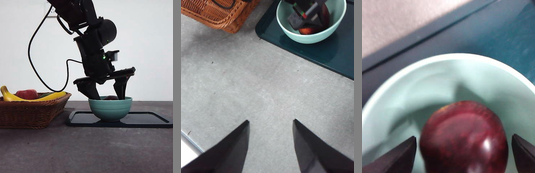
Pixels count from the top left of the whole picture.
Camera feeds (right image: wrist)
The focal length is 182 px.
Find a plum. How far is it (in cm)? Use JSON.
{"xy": [464, 145], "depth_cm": 9.8}
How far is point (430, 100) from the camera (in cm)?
15.1
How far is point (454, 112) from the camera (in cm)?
10.9
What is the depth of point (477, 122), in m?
0.10
